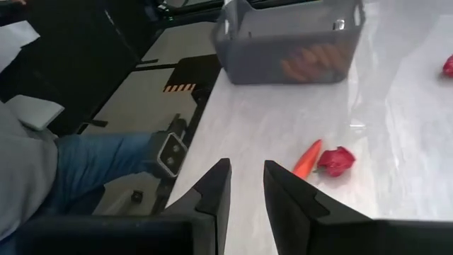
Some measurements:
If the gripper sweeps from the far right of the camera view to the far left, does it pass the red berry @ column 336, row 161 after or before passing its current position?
before
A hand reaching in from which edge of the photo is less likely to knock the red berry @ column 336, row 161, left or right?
left
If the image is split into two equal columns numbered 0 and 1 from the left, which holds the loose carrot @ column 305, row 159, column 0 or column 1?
column 1
